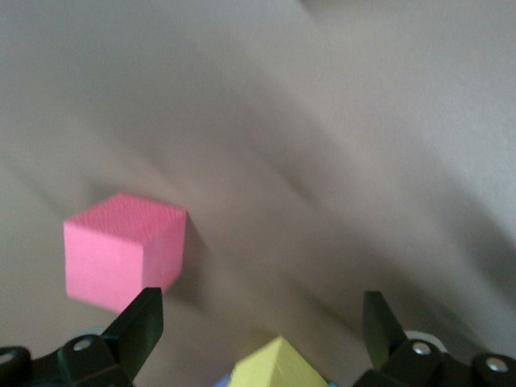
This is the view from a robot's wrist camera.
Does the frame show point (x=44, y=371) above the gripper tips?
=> no
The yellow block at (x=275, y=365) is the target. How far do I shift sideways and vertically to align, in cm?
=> 0.3cm right / 8.9cm down
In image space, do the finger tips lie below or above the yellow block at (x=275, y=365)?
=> above
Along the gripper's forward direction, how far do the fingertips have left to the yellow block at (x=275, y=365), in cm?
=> 9.0cm
